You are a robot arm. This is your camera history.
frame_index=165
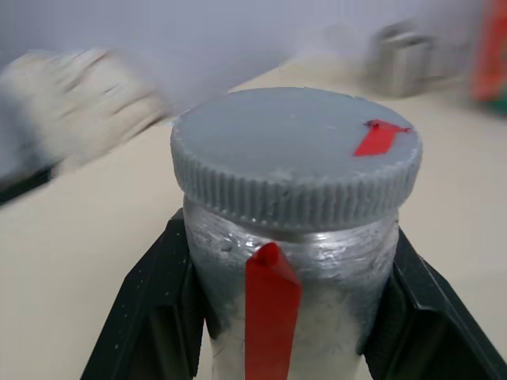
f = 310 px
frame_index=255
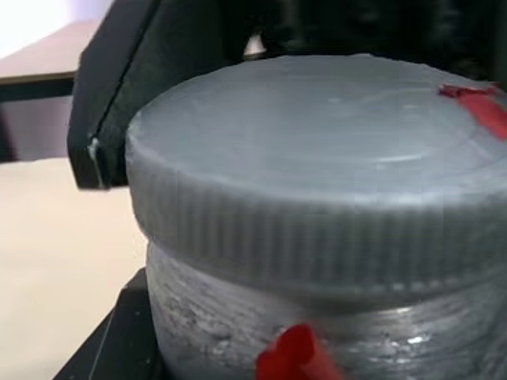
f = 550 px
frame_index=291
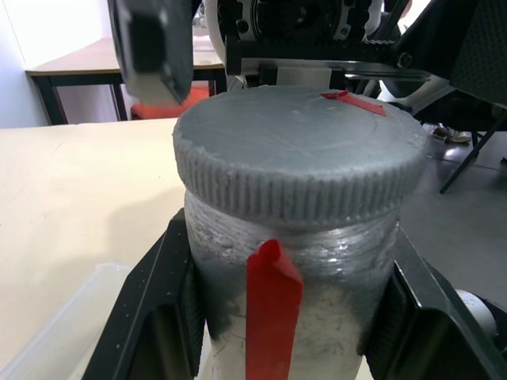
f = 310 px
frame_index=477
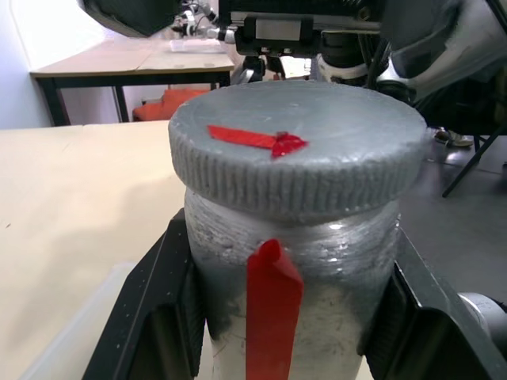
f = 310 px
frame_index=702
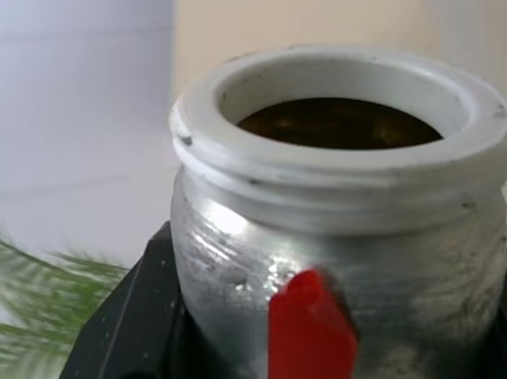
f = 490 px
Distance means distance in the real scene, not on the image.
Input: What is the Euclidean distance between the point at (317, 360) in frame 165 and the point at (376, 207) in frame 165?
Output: 1.4 inches
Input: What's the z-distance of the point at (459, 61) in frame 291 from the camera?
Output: 3.1 inches or so.
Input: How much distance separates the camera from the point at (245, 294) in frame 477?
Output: It's roughly 2.4 inches from the lens.
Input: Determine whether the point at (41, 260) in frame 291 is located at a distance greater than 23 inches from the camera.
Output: No.
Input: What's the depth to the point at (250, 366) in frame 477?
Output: Roughly 2.6 inches from the viewpoint.
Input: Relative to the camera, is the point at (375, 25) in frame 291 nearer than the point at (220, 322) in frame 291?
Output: No.
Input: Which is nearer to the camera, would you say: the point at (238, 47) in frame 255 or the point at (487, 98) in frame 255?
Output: The point at (487, 98) in frame 255, it seems.
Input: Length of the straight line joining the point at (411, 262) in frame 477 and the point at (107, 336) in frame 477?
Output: About 2.4 inches apart.
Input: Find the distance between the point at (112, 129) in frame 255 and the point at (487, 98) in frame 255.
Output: Best guess: 1.8 inches.
